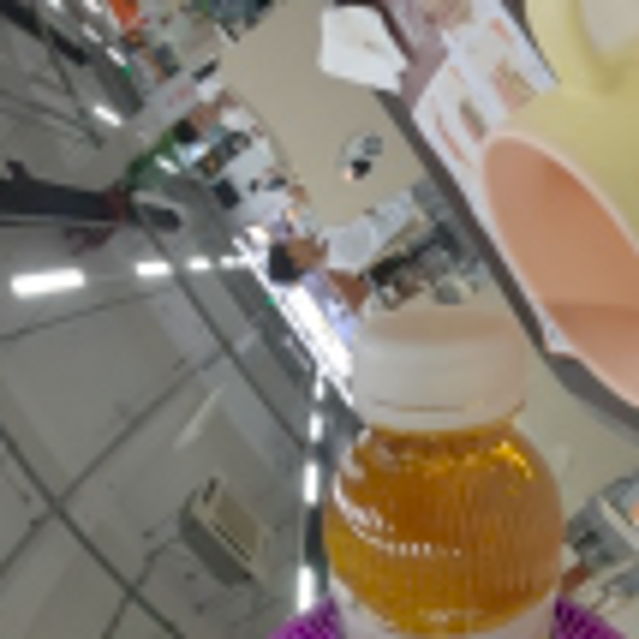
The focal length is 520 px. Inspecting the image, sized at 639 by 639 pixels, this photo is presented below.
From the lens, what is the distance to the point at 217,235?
7930 mm

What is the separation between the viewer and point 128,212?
7444 mm

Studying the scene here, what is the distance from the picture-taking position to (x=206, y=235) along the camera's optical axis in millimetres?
7955

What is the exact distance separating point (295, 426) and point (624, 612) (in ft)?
24.531

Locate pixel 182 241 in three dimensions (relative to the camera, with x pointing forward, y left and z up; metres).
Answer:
(8.003, 2.201, 1.252)

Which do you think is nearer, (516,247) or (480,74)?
(516,247)

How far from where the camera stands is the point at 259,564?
4.387m

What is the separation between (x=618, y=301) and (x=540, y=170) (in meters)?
0.047

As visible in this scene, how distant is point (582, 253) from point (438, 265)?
4.620 meters

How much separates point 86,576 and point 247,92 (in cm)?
418.4

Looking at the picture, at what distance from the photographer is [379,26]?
0.348 metres

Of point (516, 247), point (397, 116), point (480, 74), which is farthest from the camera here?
point (397, 116)

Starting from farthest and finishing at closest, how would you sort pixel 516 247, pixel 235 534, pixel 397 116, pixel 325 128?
1. pixel 235 534
2. pixel 325 128
3. pixel 397 116
4. pixel 516 247

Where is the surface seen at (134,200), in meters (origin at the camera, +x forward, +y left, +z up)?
(7.636, 2.952, 1.900)

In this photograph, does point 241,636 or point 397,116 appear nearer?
point 397,116

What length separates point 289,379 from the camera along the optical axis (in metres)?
8.288

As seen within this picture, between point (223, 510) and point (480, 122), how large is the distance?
4.699 m

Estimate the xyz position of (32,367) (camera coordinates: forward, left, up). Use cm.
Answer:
(441.3, 279.6, -32.1)

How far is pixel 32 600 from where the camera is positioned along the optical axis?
2.845m

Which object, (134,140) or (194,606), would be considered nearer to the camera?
(194,606)

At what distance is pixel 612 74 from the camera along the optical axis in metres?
0.087

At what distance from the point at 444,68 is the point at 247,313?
8.080 meters

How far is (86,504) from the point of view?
405.8 cm
